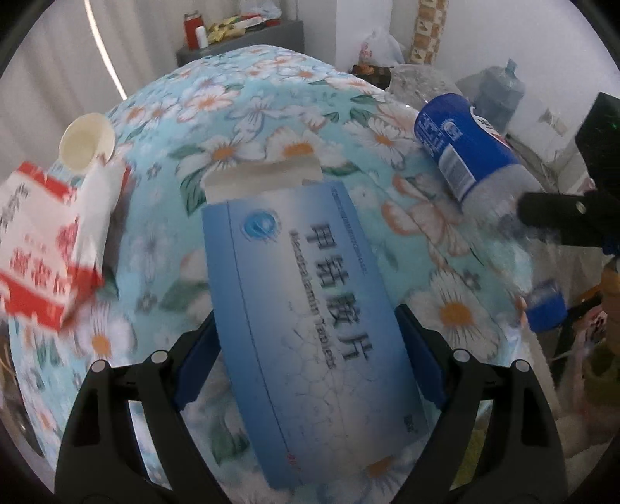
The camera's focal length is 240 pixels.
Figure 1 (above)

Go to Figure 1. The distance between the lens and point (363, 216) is 14.4 centimeters.
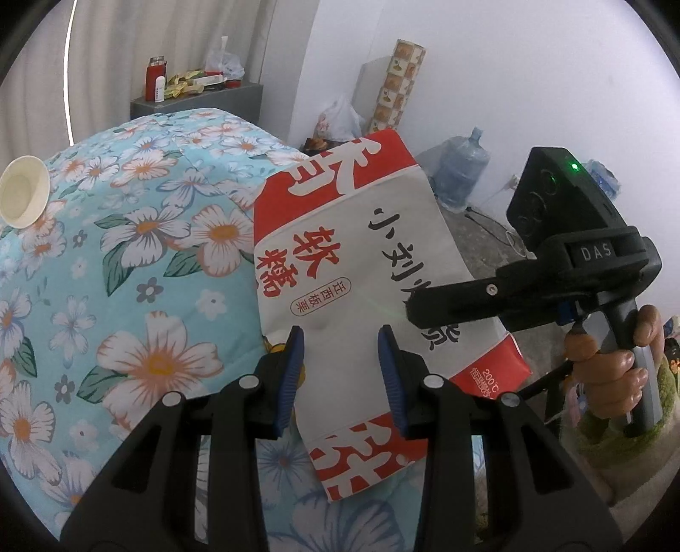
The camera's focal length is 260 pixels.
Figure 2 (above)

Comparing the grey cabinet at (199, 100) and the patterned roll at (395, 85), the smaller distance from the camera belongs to the grey cabinet.
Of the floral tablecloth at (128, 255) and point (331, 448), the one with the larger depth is the floral tablecloth at (128, 255).
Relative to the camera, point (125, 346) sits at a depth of 9.8 centimeters.
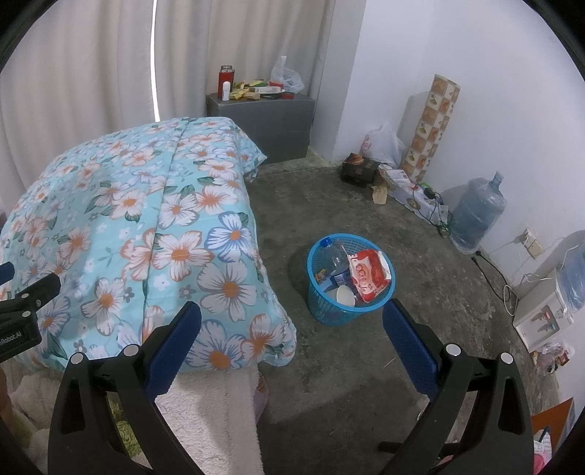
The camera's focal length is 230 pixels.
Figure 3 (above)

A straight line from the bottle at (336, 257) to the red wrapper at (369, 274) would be 11.6 centimeters long.
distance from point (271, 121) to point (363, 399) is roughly 128.5 centimeters
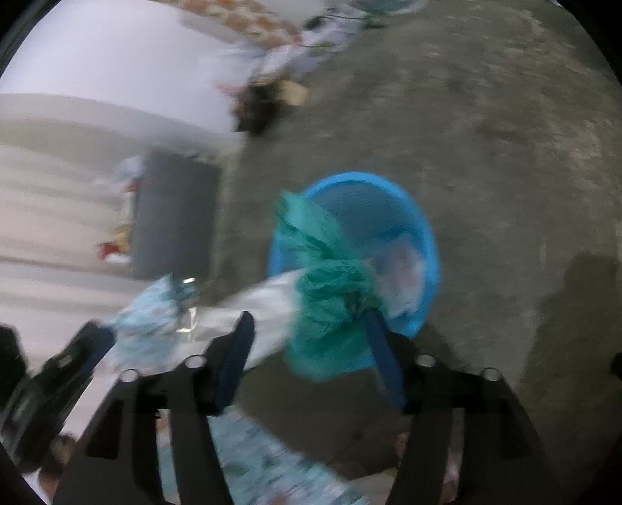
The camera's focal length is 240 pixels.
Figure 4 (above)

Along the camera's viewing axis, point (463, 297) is 35.7 centimeters out.
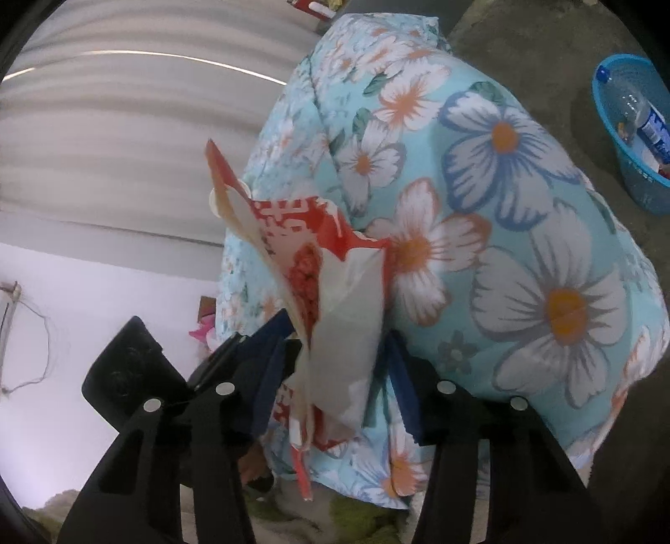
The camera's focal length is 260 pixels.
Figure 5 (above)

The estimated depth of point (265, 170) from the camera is 37.1 centimeters.
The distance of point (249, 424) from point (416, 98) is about 17.1 centimeters.
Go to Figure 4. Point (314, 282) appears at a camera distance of 11.7 centimeters.
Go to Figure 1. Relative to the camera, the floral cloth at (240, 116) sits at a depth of 19.7 centimeters.
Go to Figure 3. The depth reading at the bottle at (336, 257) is 62.8 centimeters.
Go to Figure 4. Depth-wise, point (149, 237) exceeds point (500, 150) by 52.4 centimeters.
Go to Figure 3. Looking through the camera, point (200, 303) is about 19.6 centimeters away.
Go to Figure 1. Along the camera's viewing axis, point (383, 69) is 96.7 centimeters out.
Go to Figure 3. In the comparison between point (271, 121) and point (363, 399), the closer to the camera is point (363, 399).
